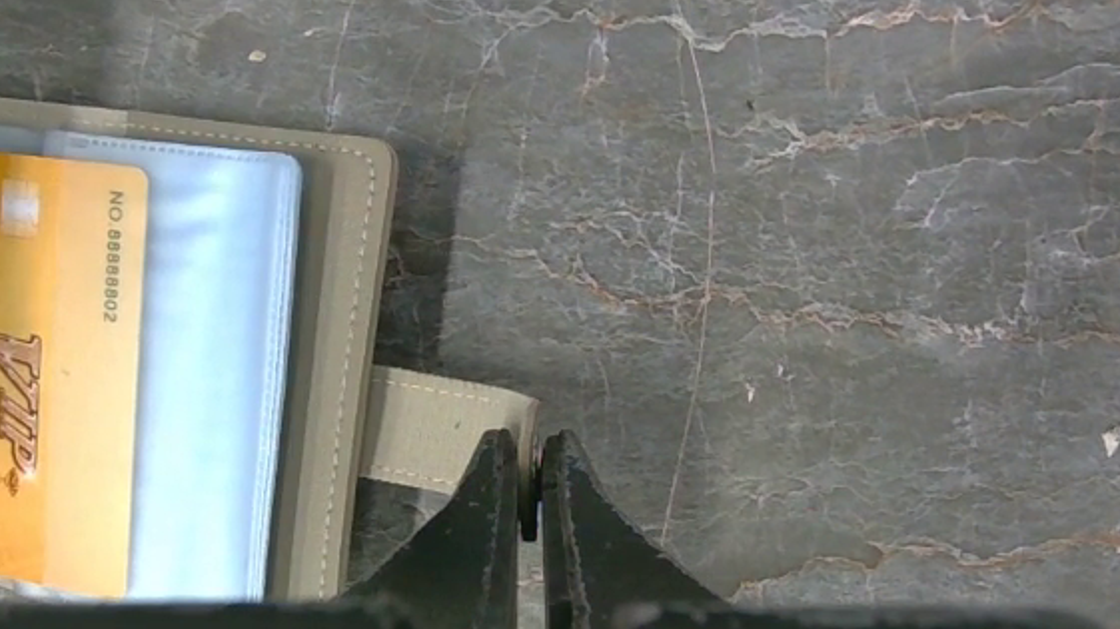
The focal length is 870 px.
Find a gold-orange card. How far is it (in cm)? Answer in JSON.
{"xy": [26, 226], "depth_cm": 16.3}
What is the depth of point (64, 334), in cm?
16.4
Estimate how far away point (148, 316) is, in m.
0.16
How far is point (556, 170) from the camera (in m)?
0.17
